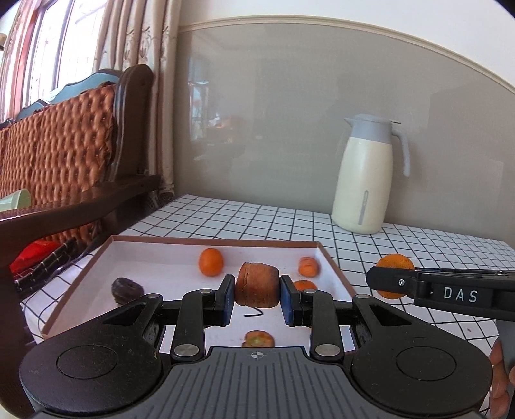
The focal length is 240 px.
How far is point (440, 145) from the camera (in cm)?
52.1
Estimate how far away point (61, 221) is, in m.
0.34
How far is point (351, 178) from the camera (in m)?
0.50
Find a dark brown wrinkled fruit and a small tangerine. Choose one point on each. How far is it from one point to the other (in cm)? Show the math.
Dark brown wrinkled fruit: pixel (126, 290), depth ≈ 24.9 cm
Small tangerine: pixel (210, 262), depth ≈ 32.7 cm
Gap in the image plane ≈ 9.5 cm
Depth gap = 32.7 − 24.9 = 7.8 cm
Straight-line distance = √(gap in the image plane² + depth gap²) = √(9.5² + 7.8²) = 12.3 cm
